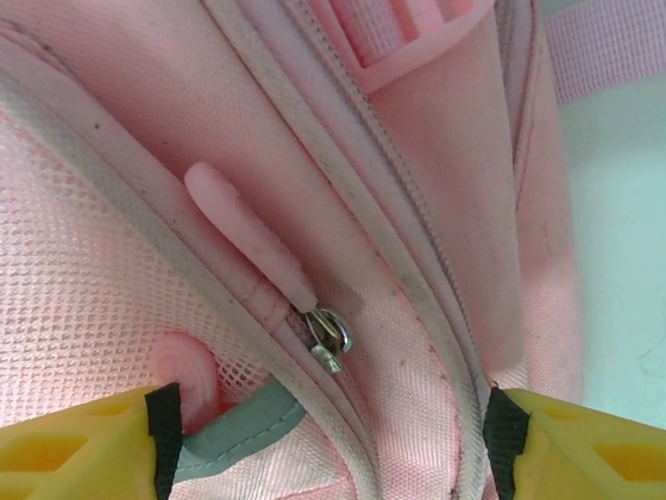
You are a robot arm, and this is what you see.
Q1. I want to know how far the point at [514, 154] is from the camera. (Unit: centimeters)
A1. 11.9 centimeters

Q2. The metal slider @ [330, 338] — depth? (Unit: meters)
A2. 0.096 meters

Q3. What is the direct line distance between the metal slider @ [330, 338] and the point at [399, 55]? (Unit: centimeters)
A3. 6.0 centimeters

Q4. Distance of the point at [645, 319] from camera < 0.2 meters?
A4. Yes

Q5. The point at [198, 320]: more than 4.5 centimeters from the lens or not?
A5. Yes

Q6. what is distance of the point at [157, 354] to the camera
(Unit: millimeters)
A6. 90 millimeters

